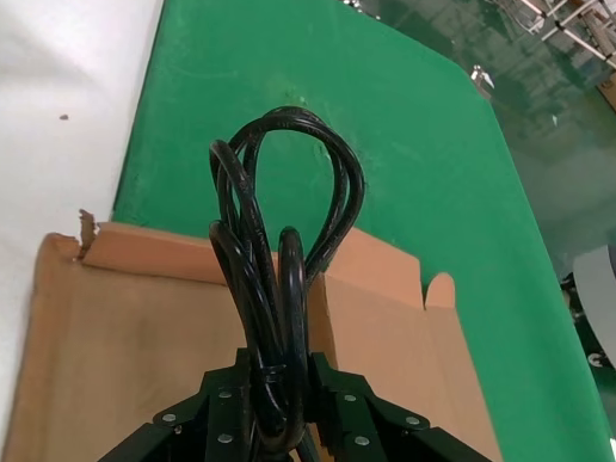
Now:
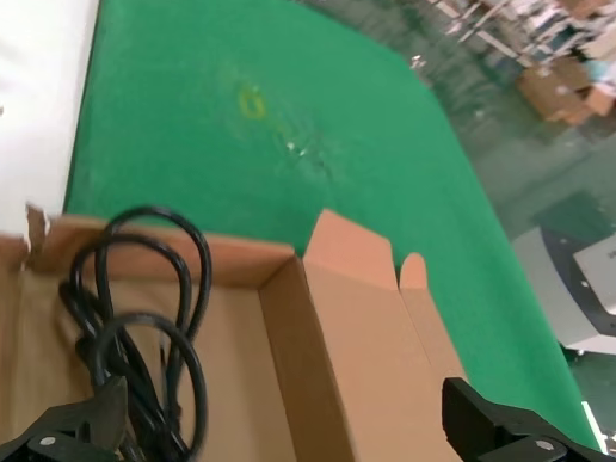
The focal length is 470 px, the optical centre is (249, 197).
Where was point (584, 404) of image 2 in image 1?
[612, 442]
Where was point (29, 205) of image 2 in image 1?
[82, 210]
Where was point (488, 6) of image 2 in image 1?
[580, 1]
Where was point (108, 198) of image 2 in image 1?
[152, 202]
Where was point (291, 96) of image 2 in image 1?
[338, 107]
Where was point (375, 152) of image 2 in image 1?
[418, 166]
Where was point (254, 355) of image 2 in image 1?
hidden
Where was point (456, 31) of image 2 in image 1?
[540, 28]
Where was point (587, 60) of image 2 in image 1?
out of view
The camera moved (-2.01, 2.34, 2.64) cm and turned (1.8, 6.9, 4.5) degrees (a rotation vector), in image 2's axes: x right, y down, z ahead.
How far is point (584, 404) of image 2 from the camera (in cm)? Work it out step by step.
In image 1: (612, 442)
Lens distortion: small
Without the rotation = (612, 442) rotated by (-1.8, -6.9, -4.5) degrees = (550, 415)
Shift in x = 550 - 584 = -34 px
Pixels from centre = 550 - 249 = 301 px
Depth = (focal length × move right - pixels from centre × move ahead) / shift = (470 × (-2.01) - 301 × 2.64) / (-34) = (-944.7 - 794.64) / (-34) = -1739.34 / (-34) = 51.2 cm
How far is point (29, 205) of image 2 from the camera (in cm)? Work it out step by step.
In image 1: (82, 210)
Lens distortion: small
Without the rotation = (82, 210) rotated by (-1.8, -6.9, -4.5) degrees = (17, 242)
Shift in y = 242 - 205 = 37 px
Pixels from centre = 242 - 197 = 45 px
Depth = (focal length × move down - pixels from centre × move ahead) / shift = (470 × 2.34 - 45 × 2.64) / 37 = (1099.8 - 118.8) / 37 = 981 / 37 = 26.5 cm
